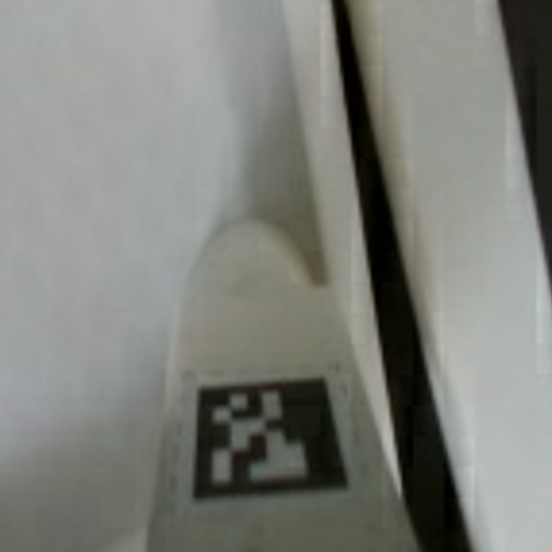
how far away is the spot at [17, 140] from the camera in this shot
136 millimetres
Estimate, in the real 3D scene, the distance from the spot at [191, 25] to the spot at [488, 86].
62 millimetres
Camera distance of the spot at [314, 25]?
115 millimetres
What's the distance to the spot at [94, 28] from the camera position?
133 millimetres
